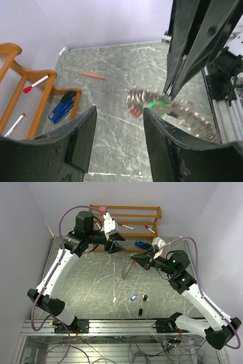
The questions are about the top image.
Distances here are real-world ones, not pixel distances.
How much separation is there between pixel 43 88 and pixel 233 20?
552 millimetres

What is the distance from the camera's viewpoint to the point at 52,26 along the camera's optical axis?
77.0 centimetres

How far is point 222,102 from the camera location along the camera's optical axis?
53.6 centimetres

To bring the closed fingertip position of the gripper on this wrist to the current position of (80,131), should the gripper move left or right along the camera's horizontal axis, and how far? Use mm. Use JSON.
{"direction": "left", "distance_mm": 27}

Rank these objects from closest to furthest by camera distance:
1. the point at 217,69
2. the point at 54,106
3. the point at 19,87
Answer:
the point at 217,69 < the point at 19,87 < the point at 54,106

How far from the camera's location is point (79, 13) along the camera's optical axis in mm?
695

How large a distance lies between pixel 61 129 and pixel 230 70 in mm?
549

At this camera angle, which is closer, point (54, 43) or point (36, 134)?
point (36, 134)

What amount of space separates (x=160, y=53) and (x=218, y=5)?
59.4 centimetres

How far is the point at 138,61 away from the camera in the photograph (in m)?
0.71

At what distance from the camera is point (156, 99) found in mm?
183

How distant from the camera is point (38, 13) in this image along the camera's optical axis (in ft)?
2.24

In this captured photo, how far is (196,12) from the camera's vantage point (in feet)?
0.47

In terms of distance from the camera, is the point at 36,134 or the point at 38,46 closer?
the point at 36,134

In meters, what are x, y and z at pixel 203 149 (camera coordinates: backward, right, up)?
(-0.043, 0.024, -0.017)

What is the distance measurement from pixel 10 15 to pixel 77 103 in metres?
0.42

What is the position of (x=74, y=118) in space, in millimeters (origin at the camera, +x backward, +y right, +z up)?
(-605, -193, -108)

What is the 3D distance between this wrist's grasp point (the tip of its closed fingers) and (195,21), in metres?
0.12

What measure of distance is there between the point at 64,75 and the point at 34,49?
177mm

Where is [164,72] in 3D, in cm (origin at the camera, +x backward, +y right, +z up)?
(-65.1, 19.2, 8.5)

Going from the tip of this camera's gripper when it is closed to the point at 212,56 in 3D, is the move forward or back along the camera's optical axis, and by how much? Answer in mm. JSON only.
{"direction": "forward", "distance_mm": 36}

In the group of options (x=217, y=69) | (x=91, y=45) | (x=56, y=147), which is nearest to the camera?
(x=56, y=147)

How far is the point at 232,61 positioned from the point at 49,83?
607mm

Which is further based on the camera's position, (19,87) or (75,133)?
(19,87)

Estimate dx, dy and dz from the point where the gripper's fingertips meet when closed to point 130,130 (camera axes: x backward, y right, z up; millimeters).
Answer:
(-404, 33, -124)

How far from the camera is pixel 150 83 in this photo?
636 mm

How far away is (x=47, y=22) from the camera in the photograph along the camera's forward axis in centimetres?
74.2
